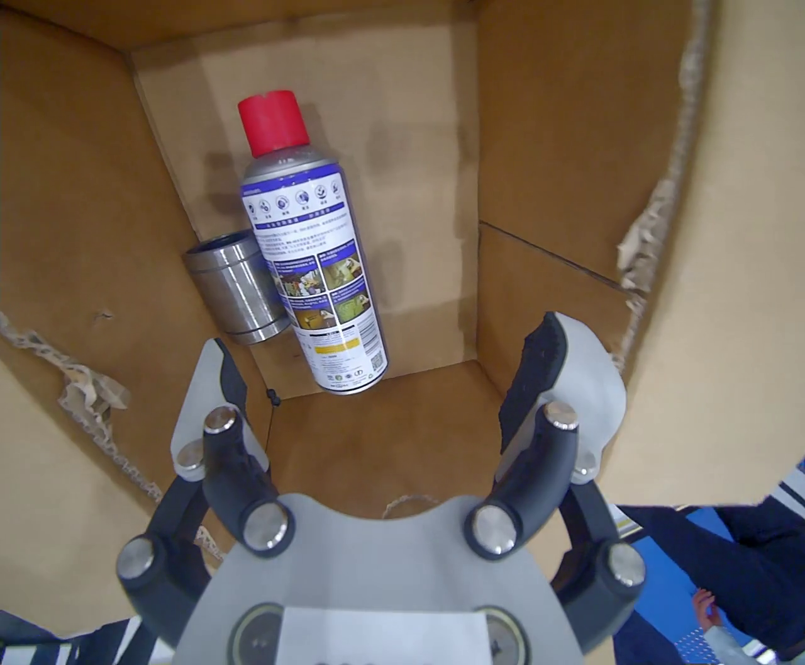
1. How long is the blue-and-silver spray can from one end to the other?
19cm
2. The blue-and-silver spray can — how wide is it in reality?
6cm
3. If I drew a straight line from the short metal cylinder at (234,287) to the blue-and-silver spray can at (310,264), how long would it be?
6cm
